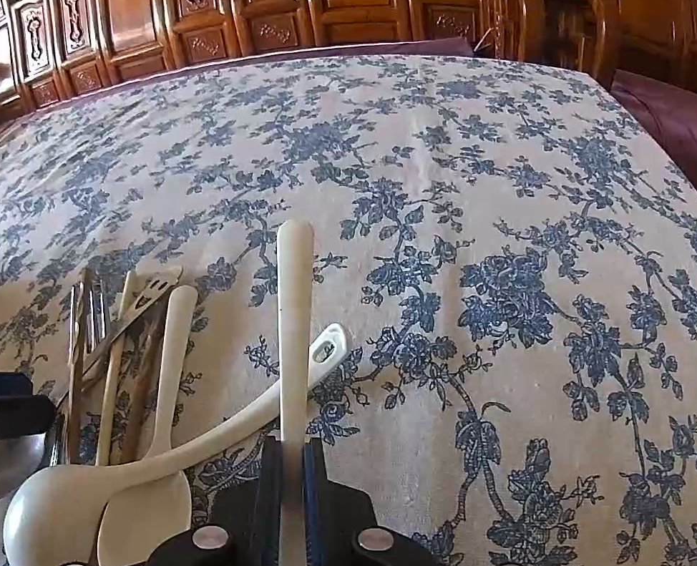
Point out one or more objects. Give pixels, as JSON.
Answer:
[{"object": "white plastic fork", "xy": [295, 305]}]

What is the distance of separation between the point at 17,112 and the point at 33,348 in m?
1.77

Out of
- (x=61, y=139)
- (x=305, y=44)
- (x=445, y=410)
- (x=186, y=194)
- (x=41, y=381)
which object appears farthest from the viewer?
(x=305, y=44)

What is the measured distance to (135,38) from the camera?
115.4 cm

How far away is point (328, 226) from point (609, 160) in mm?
246

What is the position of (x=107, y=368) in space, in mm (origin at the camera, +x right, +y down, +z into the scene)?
(-118, 40, 191)

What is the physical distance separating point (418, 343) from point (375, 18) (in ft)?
3.75

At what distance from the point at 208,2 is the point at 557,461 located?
1387 millimetres

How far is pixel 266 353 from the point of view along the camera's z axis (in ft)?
0.62

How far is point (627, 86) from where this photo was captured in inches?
27.97

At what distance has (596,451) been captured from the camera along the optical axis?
0.14 metres

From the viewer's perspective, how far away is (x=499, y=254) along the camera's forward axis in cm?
22.9

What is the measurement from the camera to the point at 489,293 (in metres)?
0.21

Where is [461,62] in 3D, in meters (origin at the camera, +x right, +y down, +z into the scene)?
(0.154, -0.291, 0.516)

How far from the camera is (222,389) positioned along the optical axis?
17.7 cm

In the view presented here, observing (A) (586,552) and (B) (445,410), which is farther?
(B) (445,410)

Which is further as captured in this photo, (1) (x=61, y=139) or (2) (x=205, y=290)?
(1) (x=61, y=139)

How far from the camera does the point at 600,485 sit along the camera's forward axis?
13.2 cm
